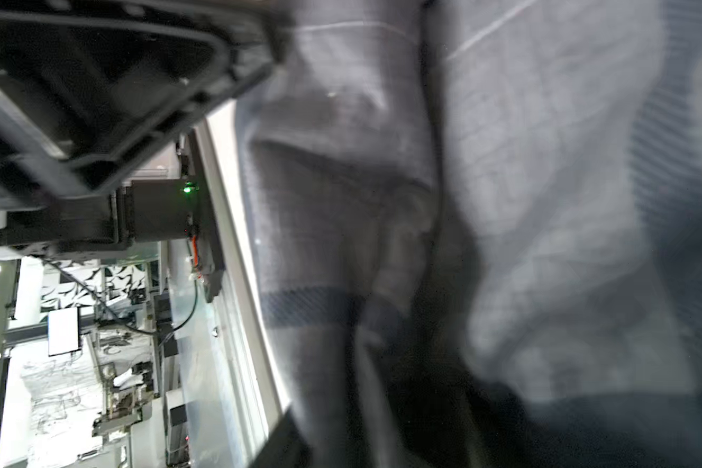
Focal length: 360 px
Is the cloth seen at (561, 131) at a distance of less than 100 mm from the tips of the gripper fingers? Write 1 for yes and 0 for no.
1
